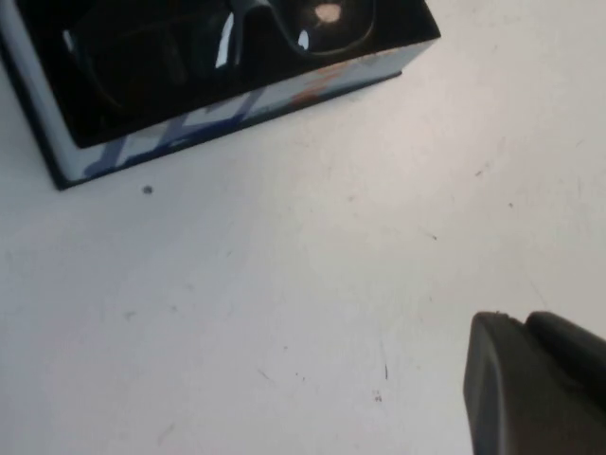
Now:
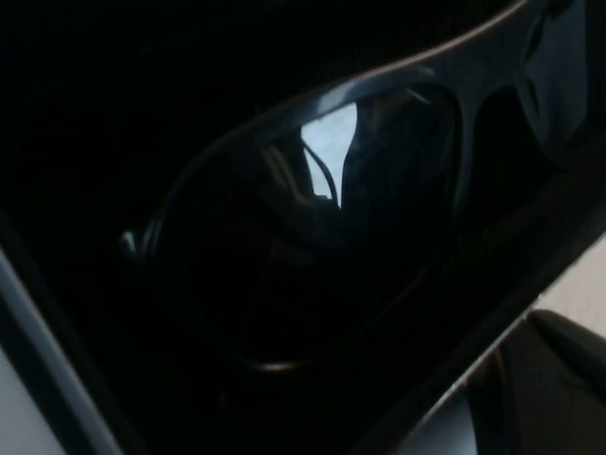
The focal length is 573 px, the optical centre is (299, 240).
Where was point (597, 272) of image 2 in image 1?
[356, 118]
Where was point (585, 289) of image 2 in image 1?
[345, 124]
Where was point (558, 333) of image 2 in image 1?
on the gripper
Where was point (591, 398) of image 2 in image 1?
on the gripper
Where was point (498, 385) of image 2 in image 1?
on the gripper
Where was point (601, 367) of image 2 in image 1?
on the gripper
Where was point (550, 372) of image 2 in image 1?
on the gripper
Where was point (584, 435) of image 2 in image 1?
on the gripper
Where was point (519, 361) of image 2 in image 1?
on the gripper
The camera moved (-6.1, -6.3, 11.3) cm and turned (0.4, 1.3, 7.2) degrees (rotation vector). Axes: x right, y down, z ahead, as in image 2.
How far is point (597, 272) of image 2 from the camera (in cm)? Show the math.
In image 1: (356, 118)
Lens distortion: small
With the camera's turn undone = (356, 118) rotated by (-0.4, -1.3, -7.2) degrees = (327, 117)
Parallax in x = 327 - 597 = -270 px
Pixels from centre = 327 - 299 = 28 px
Depth = (focal length * move right - pixels from centre * move ahead) / parallax = (573 * (-6.1) - 28 * 11.3) / (-270) = (-3495.3 - 316.4) / (-270) = -3811.7 / (-270) = 14.1 cm
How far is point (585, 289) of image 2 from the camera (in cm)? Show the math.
In image 1: (345, 124)
Lens distortion: small
With the camera's turn undone = (345, 124) rotated by (-0.4, -1.3, -7.2) degrees = (317, 124)
Parallax in x = 317 - 585 = -268 px
Pixels from centre = 317 - 299 = 18 px
Depth = (focal length * move right - pixels from centre * move ahead) / parallax = (573 * (-6.1) - 18 * 11.3) / (-268) = (-3495.3 - 203.4) / (-268) = -3698.7 / (-268) = 13.8 cm
